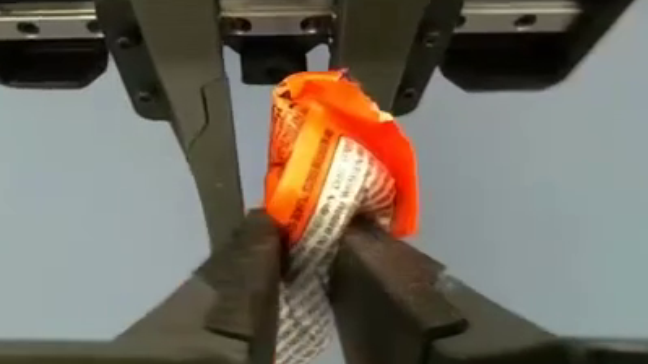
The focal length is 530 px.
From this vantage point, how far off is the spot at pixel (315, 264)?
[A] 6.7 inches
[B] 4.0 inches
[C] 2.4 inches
B

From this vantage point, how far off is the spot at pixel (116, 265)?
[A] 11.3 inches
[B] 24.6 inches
A

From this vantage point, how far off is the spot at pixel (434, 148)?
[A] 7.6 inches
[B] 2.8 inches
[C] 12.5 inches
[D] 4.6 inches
C

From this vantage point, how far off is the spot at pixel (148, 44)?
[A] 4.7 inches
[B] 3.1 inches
A

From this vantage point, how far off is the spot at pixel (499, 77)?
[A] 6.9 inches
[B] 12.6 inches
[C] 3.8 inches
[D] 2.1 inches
A

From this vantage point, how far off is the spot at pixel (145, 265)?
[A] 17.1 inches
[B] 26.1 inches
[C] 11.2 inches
C

